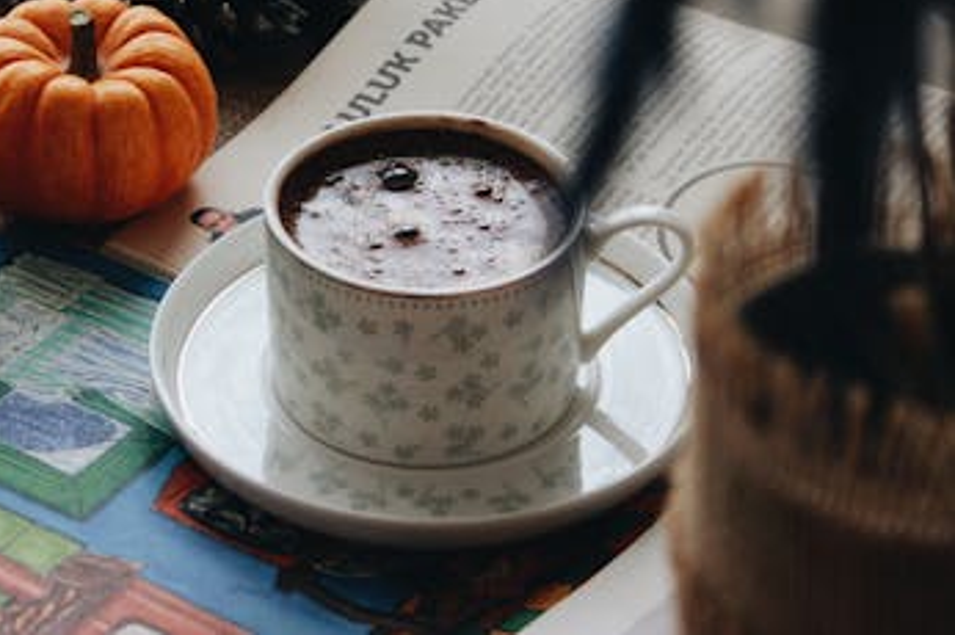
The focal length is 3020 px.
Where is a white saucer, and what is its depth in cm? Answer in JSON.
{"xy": [415, 498], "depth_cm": 77.5}
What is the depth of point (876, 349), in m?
0.55
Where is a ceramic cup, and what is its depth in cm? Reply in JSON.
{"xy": [437, 335], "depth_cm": 75.9}
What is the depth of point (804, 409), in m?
0.56
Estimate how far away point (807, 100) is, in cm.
50.3
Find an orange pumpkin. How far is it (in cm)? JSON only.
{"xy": [81, 109], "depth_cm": 87.4}
